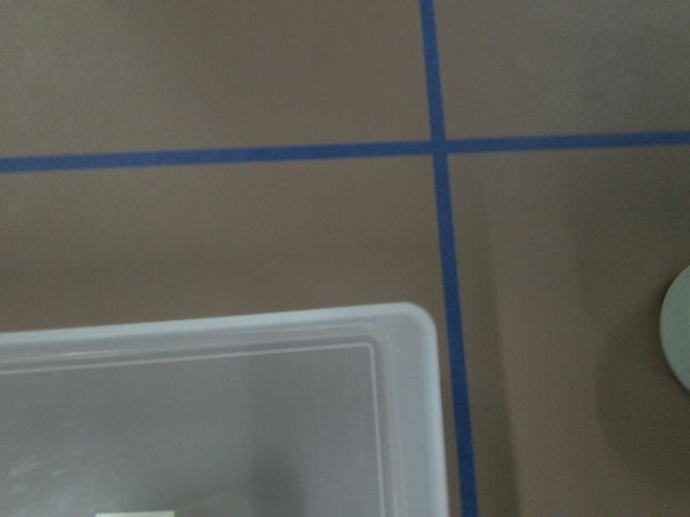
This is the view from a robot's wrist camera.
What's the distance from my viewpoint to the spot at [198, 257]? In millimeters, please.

The camera is separated from the spot at [198, 257] by 314 mm.

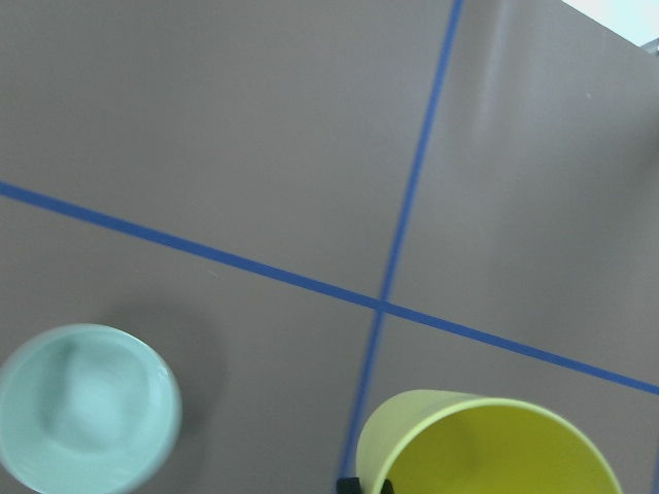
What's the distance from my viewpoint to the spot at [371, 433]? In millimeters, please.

The camera is separated from the spot at [371, 433] by 198 mm.

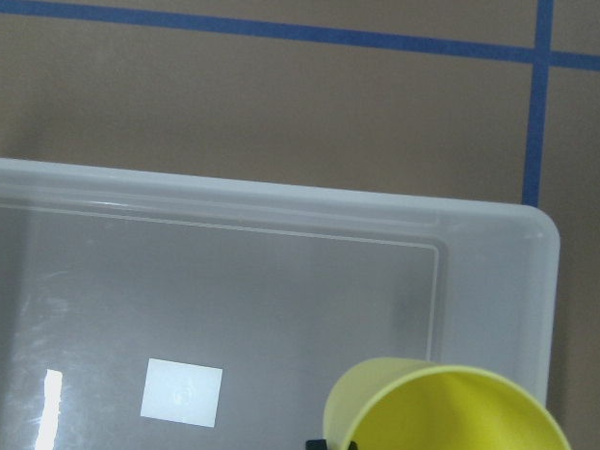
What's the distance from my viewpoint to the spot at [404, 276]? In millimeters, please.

The camera is separated from the spot at [404, 276] by 270 mm.

